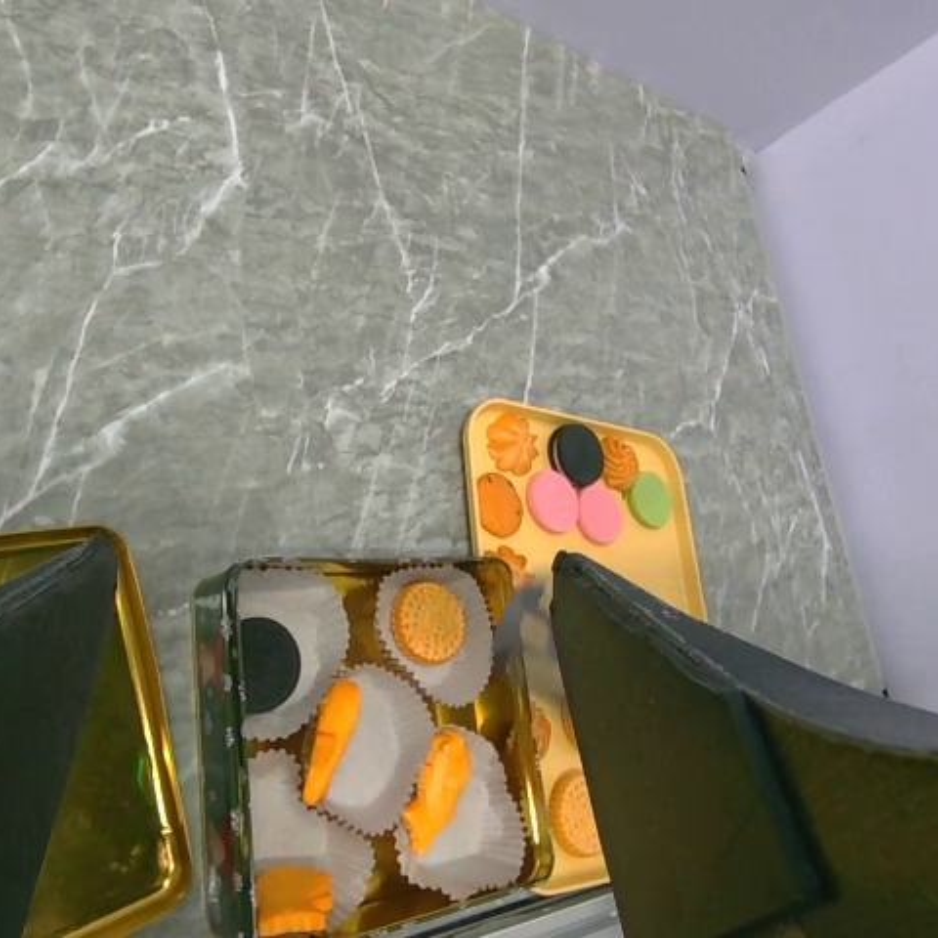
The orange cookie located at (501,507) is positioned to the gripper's right.
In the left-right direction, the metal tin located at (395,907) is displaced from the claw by 2.3 centimeters to the right.
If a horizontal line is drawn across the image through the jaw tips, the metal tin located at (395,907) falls below it.
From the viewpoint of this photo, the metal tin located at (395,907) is 36.1 centimeters away.
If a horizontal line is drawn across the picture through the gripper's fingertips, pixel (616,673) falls below it.
